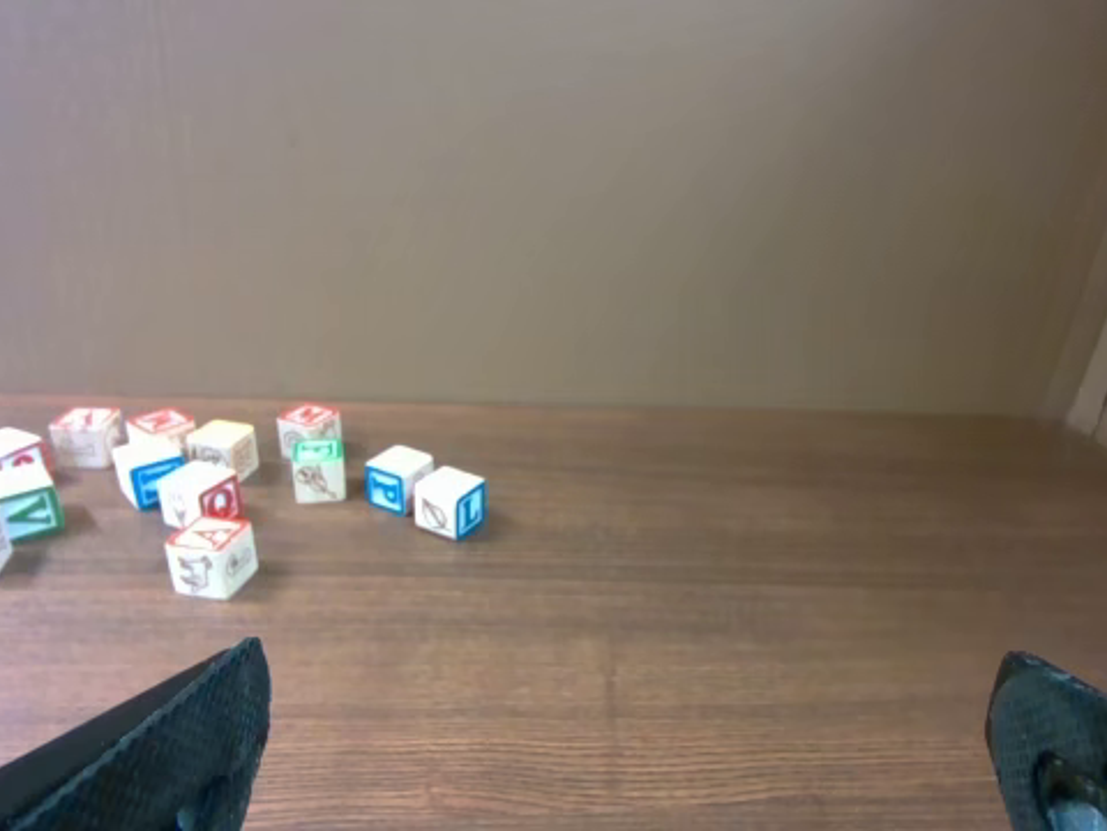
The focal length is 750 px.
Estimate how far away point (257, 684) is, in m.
0.09
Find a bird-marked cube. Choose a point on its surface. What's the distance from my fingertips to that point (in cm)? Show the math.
Where the fingertips would meet: pixel (627, 688), depth ≈ 9.5 cm
Bird-marked cube: pixel (208, 550), depth ≈ 37.6 cm
Forward = object depth - fingertip depth = 37.6 - 9.5 = 28.1 cm
Right of the fingertips ≈ -21.3 cm
Down from the fingertips ≈ 3.5 cm
Total distance = √(forward² + right² + down²) = √(28.1² + (-21.3)² + 3.5²) = 35.4 cm
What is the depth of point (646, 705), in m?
0.34
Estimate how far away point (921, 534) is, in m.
0.50
